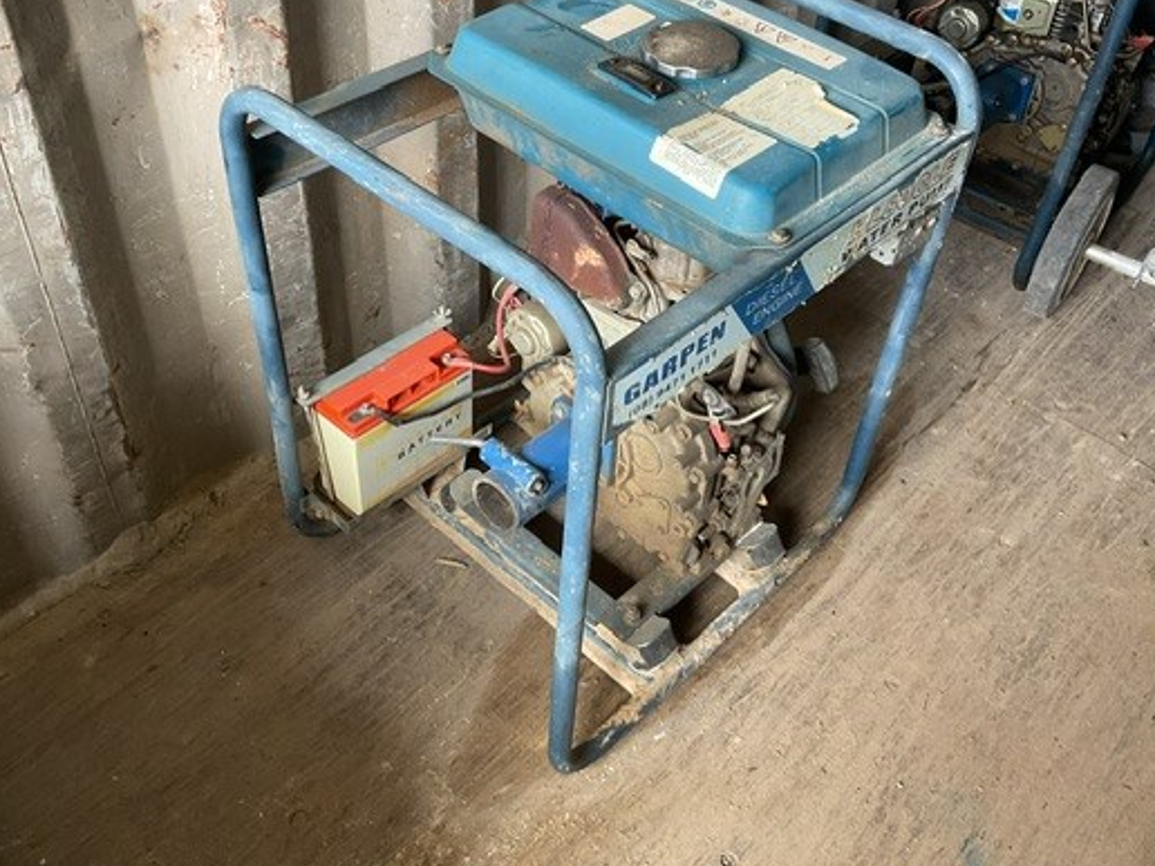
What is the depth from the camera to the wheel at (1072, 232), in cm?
189.0
